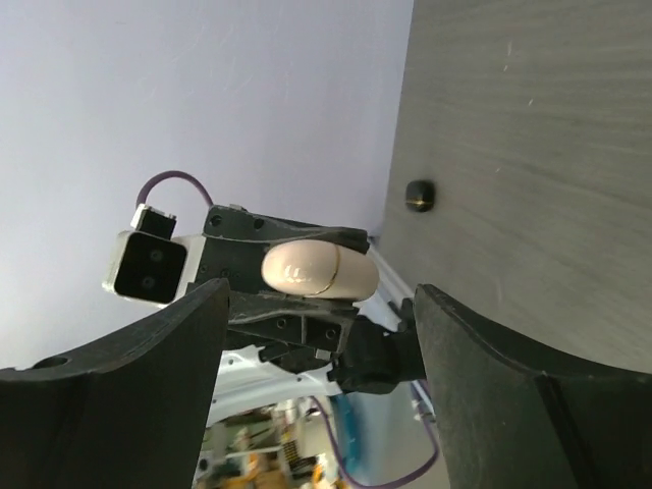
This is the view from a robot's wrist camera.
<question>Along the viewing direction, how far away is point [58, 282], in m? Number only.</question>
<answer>0.667</answer>
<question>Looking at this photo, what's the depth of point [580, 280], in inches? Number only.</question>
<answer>12.7</answer>
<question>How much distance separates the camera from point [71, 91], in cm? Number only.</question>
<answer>56.4</answer>
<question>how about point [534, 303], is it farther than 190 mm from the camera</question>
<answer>Yes</answer>
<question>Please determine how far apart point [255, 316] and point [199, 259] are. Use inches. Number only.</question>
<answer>2.8</answer>
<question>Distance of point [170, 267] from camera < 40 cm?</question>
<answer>Yes</answer>
